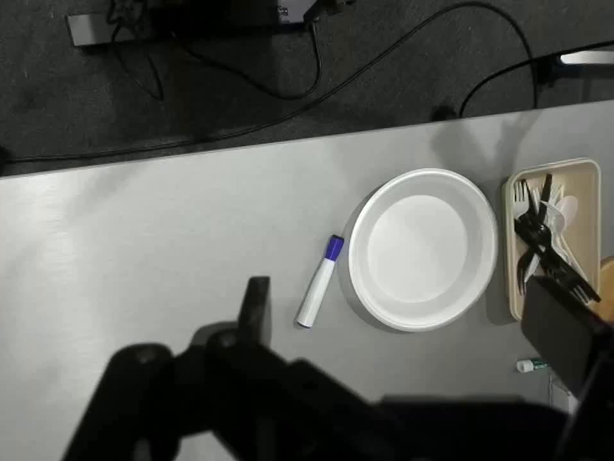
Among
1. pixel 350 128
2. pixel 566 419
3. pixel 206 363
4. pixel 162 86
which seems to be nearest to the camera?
pixel 566 419

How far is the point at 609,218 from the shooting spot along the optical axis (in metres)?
0.738

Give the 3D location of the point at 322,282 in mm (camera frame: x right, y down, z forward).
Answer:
(20, 69, 628)

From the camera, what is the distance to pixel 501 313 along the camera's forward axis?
722 millimetres

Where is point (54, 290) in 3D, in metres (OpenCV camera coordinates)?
(-0.299, 0.071, 0.553)

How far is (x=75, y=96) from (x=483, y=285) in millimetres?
1052

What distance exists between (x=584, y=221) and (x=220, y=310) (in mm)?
538

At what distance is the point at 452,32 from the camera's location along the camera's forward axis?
1.398 metres

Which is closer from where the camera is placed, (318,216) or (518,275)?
(318,216)

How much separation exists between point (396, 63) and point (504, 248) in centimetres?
85.0

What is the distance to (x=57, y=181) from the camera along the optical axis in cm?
53.5

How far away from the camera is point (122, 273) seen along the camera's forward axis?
56.8 cm

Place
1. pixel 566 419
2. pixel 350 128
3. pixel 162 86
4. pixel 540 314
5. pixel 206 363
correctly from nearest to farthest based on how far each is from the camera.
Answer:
1. pixel 566 419
2. pixel 206 363
3. pixel 540 314
4. pixel 162 86
5. pixel 350 128

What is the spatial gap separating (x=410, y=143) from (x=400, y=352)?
0.301 metres

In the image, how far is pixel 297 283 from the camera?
2.054 feet

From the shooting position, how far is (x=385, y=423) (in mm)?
79

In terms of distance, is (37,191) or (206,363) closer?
(206,363)

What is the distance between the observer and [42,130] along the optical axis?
1163 mm

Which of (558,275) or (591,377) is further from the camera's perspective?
(558,275)

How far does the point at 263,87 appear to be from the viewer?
4.222 feet

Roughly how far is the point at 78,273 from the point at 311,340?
309 millimetres

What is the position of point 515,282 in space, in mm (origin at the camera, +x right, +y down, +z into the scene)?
(299, 74, 673)

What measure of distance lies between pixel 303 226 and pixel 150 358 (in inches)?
20.09
